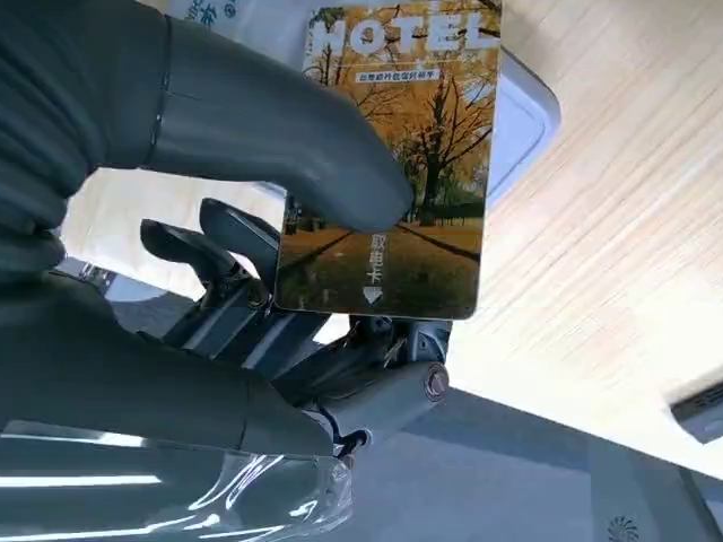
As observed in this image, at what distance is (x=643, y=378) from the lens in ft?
1.044

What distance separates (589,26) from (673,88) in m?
0.046

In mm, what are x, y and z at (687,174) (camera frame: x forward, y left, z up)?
(205, -145, 43)

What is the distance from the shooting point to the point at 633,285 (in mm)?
253

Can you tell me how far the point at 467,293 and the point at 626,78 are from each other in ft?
0.404

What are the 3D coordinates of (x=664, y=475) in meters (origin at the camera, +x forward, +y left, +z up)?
(1.250, -0.824, -0.558)

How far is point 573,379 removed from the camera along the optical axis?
31.5 centimetres

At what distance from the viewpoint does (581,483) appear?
209.8 centimetres

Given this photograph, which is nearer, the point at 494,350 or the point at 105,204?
the point at 105,204

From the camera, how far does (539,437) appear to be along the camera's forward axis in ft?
6.128

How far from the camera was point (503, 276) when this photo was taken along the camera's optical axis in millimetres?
239

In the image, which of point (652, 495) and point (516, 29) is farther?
point (652, 495)

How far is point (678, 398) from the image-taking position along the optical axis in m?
0.337

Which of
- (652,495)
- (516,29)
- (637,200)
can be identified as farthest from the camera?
(652,495)

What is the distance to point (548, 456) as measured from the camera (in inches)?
77.96

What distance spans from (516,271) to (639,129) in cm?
8.4

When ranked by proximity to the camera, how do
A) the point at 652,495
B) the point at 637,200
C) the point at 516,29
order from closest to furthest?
the point at 516,29 < the point at 637,200 < the point at 652,495

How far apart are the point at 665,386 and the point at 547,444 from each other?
5.830 feet

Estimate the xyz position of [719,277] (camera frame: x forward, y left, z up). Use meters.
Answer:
(0.253, -0.197, -0.003)

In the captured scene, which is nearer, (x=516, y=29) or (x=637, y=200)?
(x=516, y=29)

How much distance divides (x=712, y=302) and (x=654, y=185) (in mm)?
109

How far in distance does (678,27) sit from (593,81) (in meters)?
0.032

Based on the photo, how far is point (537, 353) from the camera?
11.39 inches
